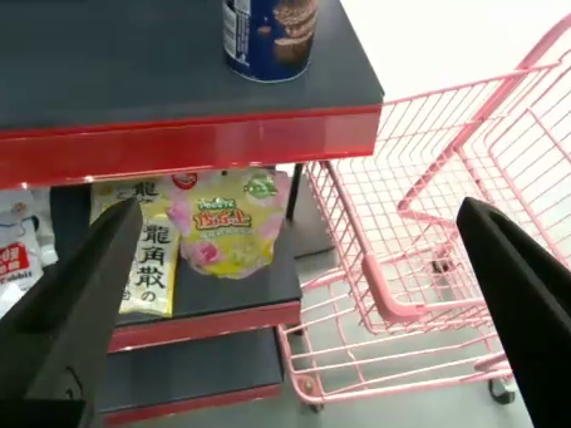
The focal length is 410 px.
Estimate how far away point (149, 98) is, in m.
0.276
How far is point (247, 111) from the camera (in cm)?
28.1
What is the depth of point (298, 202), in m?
1.361
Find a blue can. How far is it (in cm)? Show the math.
Position in the image: (270, 38)
Endpoints: (222, 41), (313, 41)
Size in pixels = 313 − 222 = 91 px
Physical size ≈ 6.2 cm
Depth = focal length × physical size / size in pixels = 410 × 6.2 / 91 = 27.9 cm
